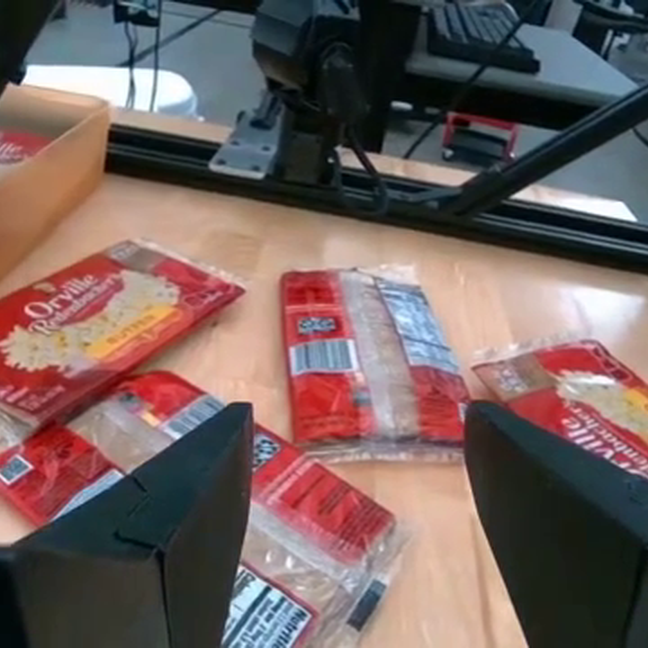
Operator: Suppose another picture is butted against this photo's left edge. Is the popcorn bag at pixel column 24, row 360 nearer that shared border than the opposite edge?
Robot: yes
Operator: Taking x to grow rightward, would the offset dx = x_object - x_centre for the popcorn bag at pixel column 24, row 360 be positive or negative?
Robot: negative
